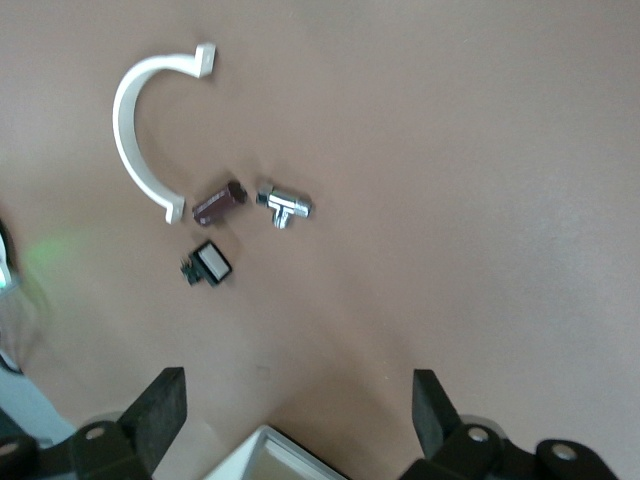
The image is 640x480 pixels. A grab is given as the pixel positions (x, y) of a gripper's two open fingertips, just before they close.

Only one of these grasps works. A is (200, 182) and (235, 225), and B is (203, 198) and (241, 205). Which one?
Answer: A

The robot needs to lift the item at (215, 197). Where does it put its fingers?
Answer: [[210, 184], [234, 219]]

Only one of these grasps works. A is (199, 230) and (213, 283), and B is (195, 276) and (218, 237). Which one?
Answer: A

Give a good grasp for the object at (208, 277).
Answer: [[195, 239], [226, 282]]

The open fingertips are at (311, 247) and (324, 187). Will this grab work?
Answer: No

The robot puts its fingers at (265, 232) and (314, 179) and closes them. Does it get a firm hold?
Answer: Yes

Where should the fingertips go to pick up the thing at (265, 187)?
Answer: [[270, 234], [302, 177]]

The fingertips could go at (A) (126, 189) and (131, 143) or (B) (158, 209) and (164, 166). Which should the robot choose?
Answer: B

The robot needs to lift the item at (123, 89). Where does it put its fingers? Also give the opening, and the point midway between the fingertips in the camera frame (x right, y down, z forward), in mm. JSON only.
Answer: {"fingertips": [[109, 124], [151, 149]], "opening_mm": 56, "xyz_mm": [-219, -122, 438]}

